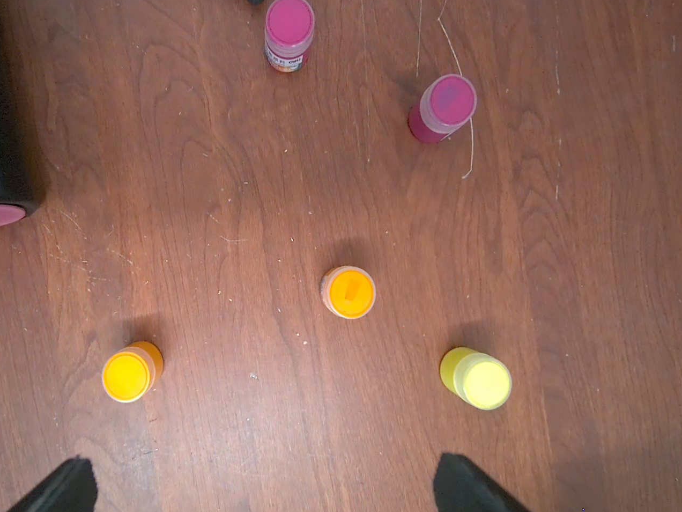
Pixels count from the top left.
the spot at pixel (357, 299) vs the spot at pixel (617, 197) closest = spot at pixel (357, 299)
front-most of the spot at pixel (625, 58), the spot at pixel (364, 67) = spot at pixel (364, 67)
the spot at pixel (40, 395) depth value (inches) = 9.3
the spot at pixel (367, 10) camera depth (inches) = 11.9
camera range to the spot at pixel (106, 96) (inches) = 10.1
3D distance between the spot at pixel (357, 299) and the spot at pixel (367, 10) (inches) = 8.4
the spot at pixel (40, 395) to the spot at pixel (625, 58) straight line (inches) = 20.7
